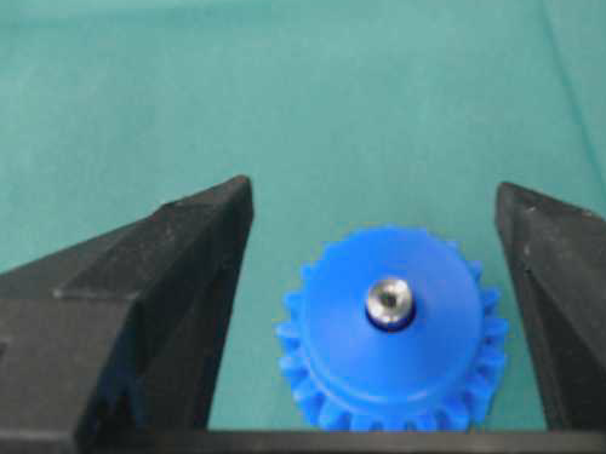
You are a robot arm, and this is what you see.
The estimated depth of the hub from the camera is 202 mm.
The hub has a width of 12 mm.
